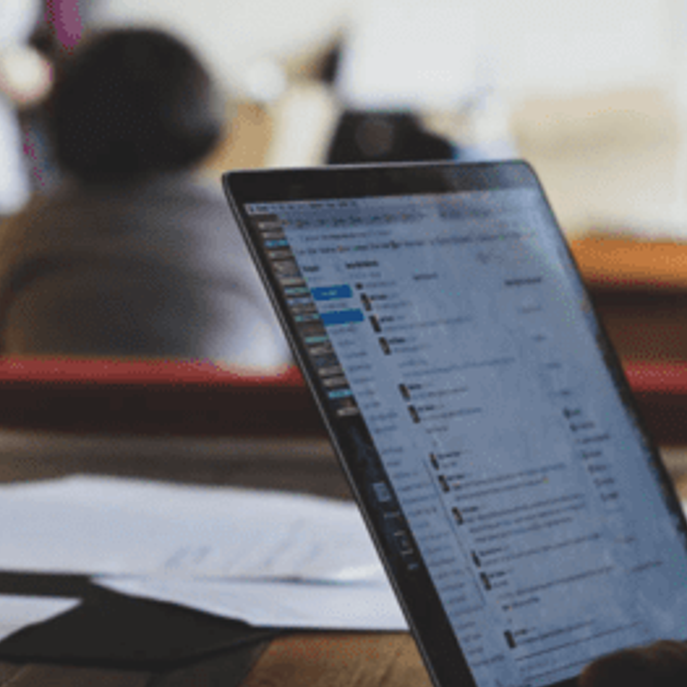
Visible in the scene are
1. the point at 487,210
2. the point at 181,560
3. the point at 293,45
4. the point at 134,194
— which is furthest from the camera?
the point at 293,45

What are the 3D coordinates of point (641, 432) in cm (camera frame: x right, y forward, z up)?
(14, 99, -4)

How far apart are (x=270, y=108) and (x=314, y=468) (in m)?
3.80

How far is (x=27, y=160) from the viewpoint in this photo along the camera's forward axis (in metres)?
4.06

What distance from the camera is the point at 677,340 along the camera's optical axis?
3167 mm

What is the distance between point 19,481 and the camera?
156 cm

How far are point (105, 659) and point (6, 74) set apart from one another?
2.81 meters

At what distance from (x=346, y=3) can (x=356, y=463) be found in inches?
214

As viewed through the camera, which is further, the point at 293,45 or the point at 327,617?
the point at 293,45

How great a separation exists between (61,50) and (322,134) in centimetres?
161

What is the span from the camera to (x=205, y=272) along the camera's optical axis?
2.55 meters

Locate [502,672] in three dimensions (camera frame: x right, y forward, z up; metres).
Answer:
(0.06, 0.85, -0.13)

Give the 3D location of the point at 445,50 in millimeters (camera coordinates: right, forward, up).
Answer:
(273, 5666, 785)

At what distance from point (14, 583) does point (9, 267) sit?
59.7 inches

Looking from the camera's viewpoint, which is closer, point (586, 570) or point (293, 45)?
point (586, 570)

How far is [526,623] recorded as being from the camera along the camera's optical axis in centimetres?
86

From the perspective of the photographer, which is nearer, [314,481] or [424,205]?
[424,205]

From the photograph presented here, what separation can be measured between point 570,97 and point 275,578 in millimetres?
4874

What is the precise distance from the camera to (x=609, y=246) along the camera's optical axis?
131 inches

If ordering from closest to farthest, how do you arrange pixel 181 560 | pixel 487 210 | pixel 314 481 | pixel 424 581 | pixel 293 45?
pixel 424 581
pixel 487 210
pixel 181 560
pixel 314 481
pixel 293 45

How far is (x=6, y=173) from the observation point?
363cm

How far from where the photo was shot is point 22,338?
2.66 meters

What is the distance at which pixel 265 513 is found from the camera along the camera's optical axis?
144cm
